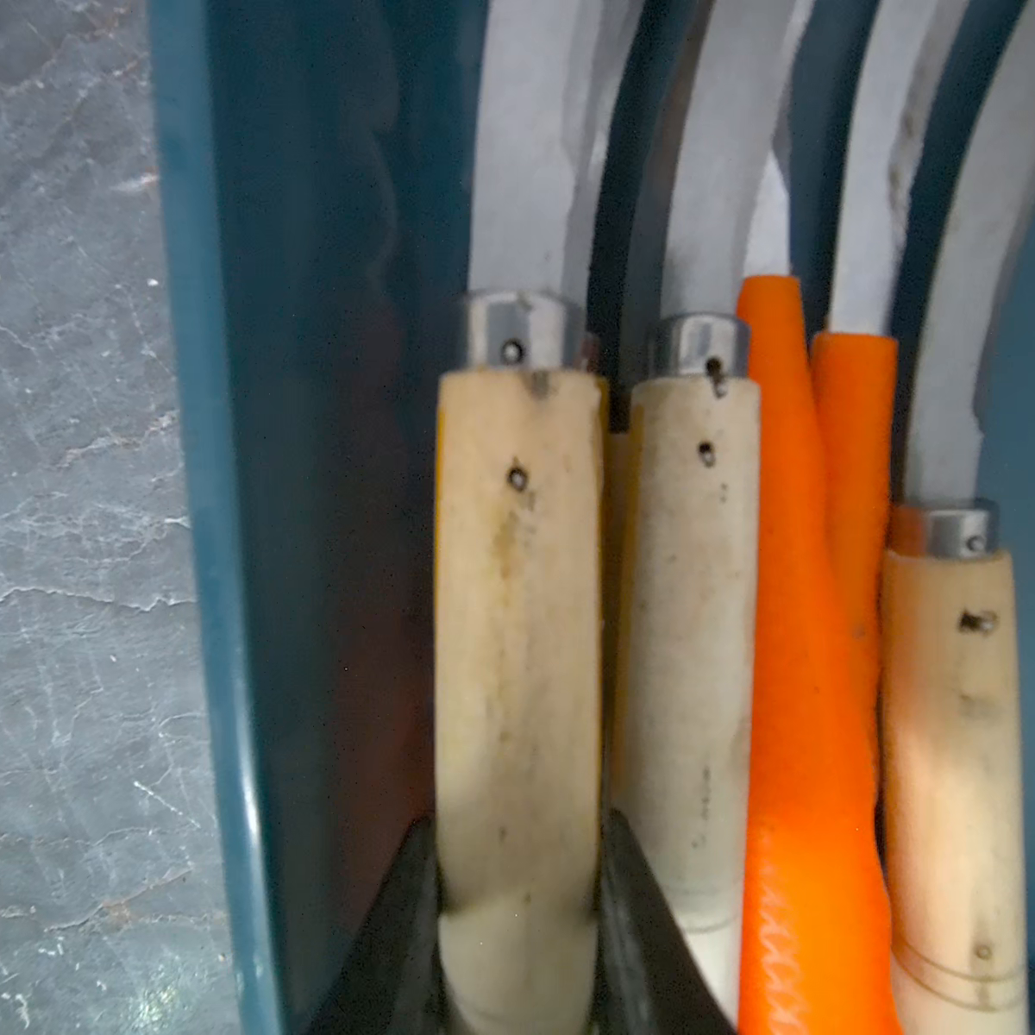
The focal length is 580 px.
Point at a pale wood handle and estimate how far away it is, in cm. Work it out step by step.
Position in the image: (517, 486)
Endpoints: (434, 701), (599, 702)
Span in the image = √((599 - 434)² + (702 - 701)²) = 165 px
Physical span ≈ 2.1 cm
Distance = focal length · physical span / span in the image = 580 · 2.1 / 165 = 7.4 cm
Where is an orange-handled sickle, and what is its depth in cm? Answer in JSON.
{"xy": [816, 896], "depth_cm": 10.2}
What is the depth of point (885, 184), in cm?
10.5
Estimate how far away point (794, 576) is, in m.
0.100
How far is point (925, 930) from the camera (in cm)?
11.3
